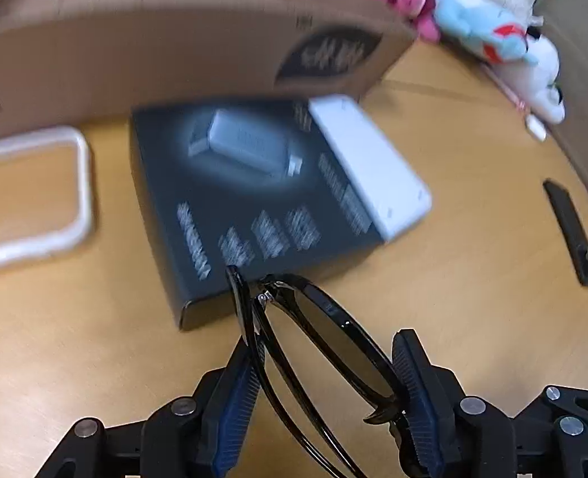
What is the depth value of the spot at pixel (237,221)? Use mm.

roughly 139 mm

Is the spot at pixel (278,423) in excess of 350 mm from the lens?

no

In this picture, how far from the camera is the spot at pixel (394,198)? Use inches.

roughly 8.2 in

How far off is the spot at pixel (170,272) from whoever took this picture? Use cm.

roughly 12.7 cm

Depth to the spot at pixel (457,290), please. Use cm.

roughly 23.4 cm

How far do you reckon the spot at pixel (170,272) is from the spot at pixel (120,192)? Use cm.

roughly 7.8 cm

